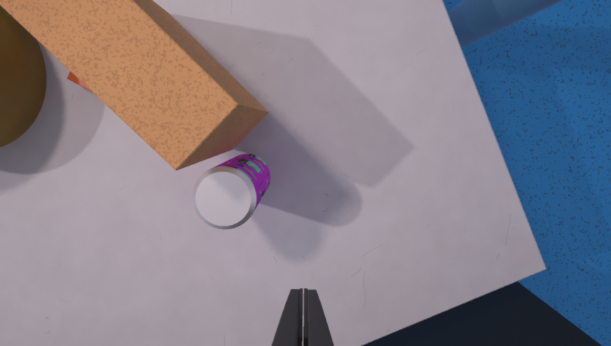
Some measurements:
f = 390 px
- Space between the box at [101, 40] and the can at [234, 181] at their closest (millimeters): 8
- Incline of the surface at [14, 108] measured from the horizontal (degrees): 86
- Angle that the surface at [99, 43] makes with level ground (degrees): 0
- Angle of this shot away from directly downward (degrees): 7
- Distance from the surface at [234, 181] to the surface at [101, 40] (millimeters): 134
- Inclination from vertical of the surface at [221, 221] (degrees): 89
